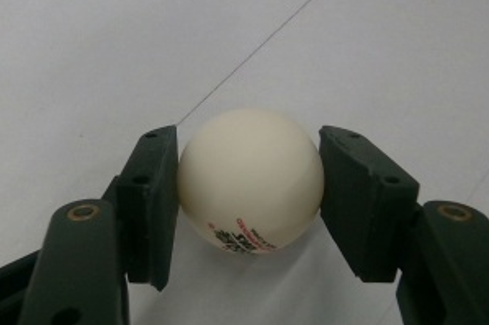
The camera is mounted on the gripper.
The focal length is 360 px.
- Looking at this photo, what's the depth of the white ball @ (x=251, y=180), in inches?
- 3 inches from the camera.
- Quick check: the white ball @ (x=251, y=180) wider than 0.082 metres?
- No.
